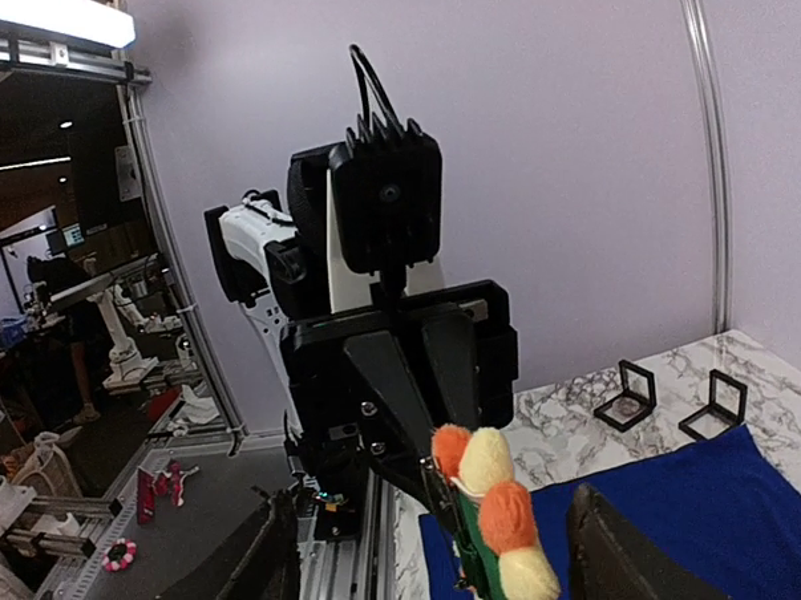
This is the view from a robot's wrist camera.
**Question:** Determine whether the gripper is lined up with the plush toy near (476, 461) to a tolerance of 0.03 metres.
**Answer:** Yes.

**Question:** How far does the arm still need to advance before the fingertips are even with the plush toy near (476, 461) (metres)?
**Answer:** 0.008 metres.

